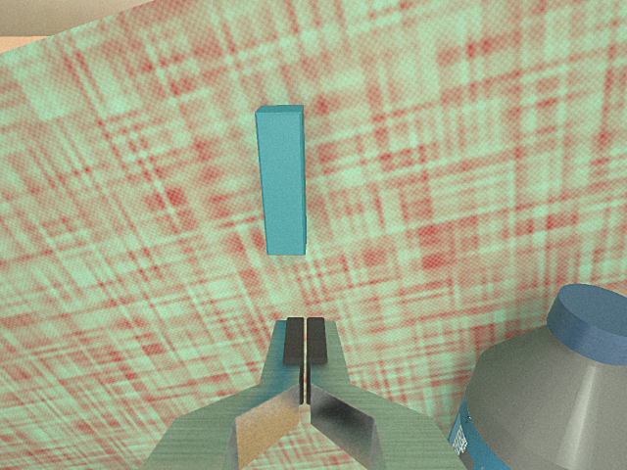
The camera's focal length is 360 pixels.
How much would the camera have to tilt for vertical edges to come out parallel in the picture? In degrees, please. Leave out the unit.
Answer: 61
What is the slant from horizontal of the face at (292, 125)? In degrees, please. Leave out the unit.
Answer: 0
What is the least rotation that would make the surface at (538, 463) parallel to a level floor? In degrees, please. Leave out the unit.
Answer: 35
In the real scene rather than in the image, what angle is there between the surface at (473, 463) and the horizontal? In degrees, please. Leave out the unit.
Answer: 71
